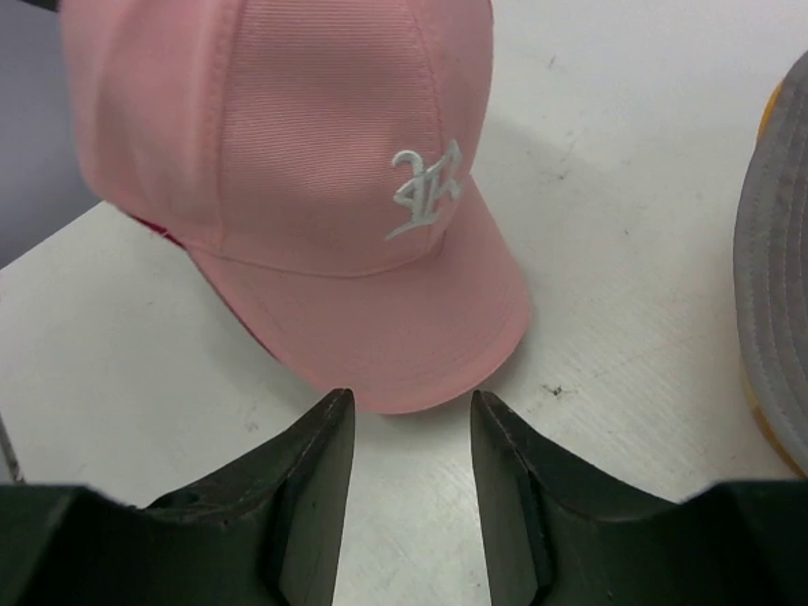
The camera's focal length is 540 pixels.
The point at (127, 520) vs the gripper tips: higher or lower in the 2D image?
Lower.

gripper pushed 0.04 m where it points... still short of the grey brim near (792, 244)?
Yes.

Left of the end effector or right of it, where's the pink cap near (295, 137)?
left

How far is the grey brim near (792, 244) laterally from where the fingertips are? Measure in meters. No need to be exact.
right: 0.15

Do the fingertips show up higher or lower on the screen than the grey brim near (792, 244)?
Lower.

